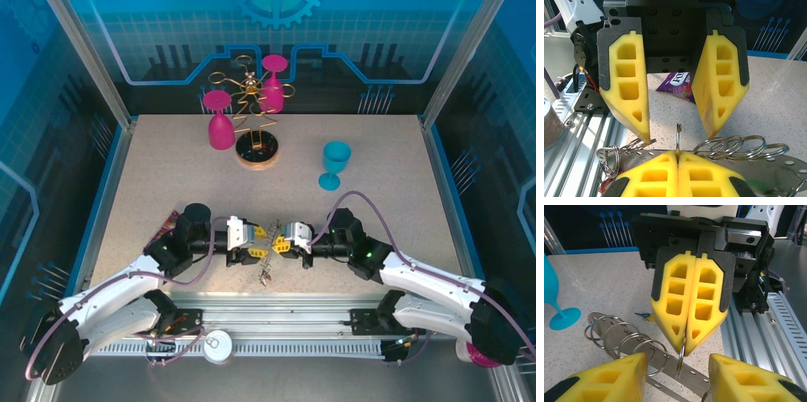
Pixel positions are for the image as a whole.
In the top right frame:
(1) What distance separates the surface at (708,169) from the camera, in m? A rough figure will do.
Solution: 0.07 m or so.
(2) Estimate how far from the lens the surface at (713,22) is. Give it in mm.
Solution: Depth: 106 mm.
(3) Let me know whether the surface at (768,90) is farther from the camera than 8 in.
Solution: Yes
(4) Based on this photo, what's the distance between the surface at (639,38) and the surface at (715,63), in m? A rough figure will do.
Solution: Estimated: 0.05 m.
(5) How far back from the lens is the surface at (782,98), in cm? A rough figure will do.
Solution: Roughly 47 cm from the viewpoint.
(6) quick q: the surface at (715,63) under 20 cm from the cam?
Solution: Yes
